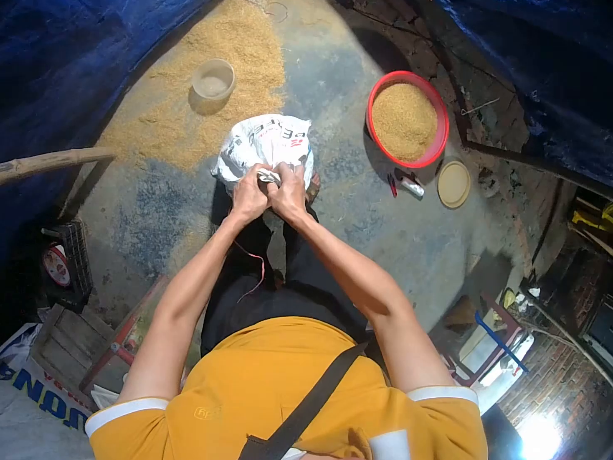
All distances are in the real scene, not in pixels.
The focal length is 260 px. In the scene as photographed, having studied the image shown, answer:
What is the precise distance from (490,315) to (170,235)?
2461 millimetres

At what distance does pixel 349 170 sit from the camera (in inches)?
46.92

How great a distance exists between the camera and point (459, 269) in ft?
5.069

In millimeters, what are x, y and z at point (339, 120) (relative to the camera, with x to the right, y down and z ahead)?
(157, -499, 1102)

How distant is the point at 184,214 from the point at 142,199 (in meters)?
0.236

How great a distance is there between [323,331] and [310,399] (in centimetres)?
15.5

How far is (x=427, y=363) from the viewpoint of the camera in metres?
0.234

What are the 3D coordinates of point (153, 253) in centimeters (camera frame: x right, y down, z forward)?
(-79.1, 12.7, 116.1)

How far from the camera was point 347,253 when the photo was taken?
1.243 ft

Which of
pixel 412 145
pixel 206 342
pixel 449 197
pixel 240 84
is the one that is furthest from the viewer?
pixel 449 197

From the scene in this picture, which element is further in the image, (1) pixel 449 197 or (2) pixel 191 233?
(1) pixel 449 197

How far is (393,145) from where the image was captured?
1097 millimetres

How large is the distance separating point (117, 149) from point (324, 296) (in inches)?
45.35

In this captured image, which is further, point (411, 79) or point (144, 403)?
point (411, 79)

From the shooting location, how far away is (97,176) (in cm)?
95.6

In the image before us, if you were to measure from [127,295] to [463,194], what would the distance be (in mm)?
2091

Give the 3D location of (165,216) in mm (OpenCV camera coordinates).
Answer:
(-674, -64, 1100)

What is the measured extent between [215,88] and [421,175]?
1.094m

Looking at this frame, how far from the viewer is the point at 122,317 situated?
3.873 ft

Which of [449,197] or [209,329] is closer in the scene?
[209,329]

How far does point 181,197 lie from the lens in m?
1.086

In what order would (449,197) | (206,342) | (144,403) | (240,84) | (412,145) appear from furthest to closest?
(449,197) → (412,145) → (240,84) → (206,342) → (144,403)

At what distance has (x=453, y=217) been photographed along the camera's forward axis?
1.409m
